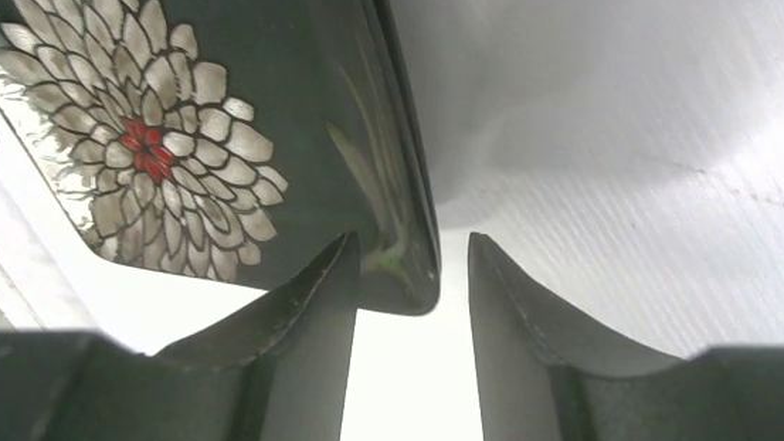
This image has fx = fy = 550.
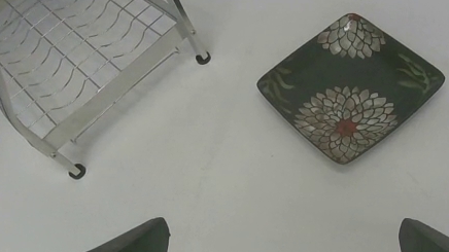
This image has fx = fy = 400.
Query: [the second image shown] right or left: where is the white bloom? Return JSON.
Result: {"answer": "right"}
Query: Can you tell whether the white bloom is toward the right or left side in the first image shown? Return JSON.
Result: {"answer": "left"}
